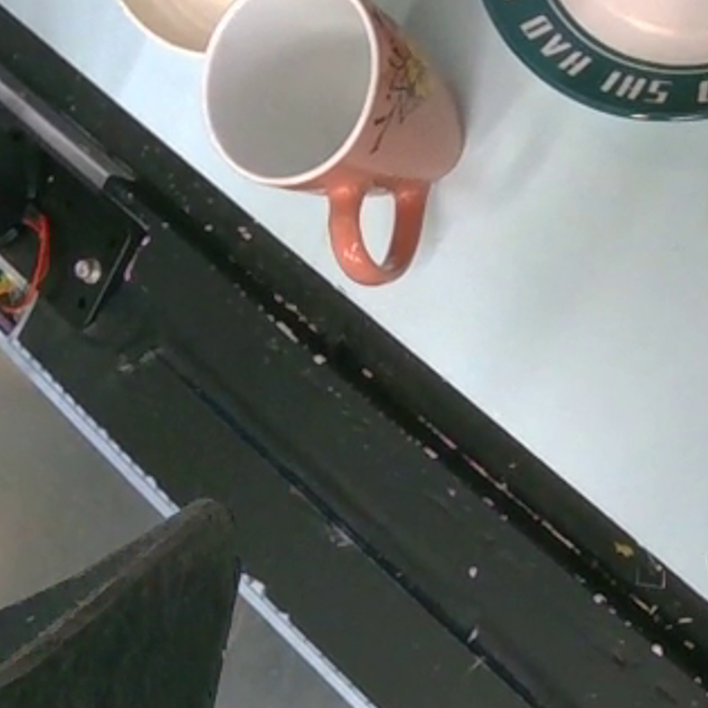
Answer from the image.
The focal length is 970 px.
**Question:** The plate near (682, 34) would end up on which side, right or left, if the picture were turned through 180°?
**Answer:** Left

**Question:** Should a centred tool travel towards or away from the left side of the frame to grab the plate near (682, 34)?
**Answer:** Away from

